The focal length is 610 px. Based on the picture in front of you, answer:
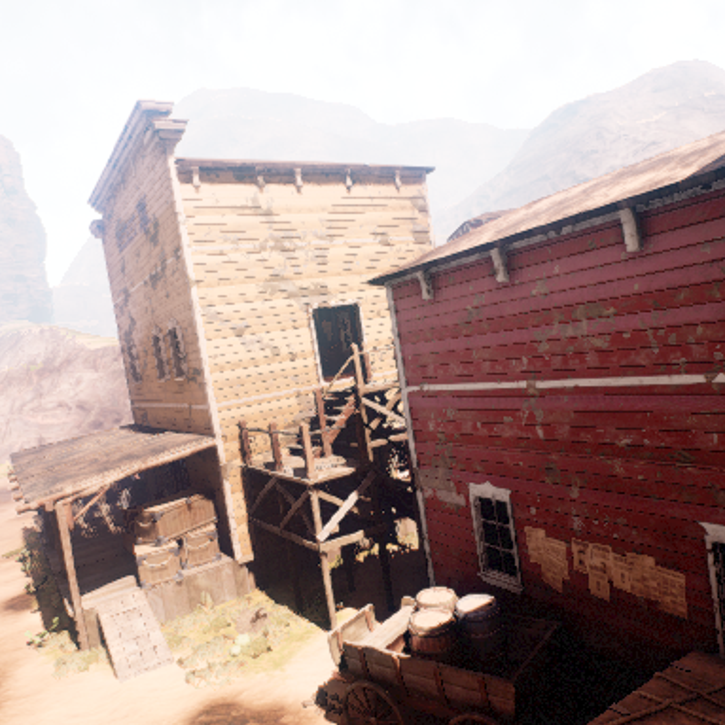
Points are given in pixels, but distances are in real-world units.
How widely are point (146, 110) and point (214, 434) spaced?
8.39m

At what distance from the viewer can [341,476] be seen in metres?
12.9

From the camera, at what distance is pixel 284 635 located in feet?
42.4

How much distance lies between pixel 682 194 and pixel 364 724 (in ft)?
28.9

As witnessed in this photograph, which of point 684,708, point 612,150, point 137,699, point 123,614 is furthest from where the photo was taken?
point 612,150

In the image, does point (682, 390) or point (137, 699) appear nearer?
point (682, 390)

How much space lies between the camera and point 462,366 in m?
10.1

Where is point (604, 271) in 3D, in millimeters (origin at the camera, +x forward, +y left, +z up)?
(7618, -3006, 1126)

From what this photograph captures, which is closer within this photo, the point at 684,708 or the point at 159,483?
the point at 684,708

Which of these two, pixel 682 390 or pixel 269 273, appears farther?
pixel 269 273

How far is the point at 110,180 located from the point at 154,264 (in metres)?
4.37

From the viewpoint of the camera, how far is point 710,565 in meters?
6.93

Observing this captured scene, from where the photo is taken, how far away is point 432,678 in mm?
8004

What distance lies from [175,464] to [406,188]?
11432 mm

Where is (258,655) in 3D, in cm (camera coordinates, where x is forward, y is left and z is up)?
(1221, 215, -602)

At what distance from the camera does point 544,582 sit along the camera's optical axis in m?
9.21

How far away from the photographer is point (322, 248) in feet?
56.9

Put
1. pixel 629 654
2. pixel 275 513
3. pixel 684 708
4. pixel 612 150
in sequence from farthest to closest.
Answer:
1. pixel 612 150
2. pixel 275 513
3. pixel 629 654
4. pixel 684 708

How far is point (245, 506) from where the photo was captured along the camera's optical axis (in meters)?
15.7

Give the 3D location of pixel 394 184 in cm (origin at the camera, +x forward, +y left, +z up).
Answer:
(1881, -96, 546)

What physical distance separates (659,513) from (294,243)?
1211 cm

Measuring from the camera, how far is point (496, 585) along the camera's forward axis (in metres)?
10.1

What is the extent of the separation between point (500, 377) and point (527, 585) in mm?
3346
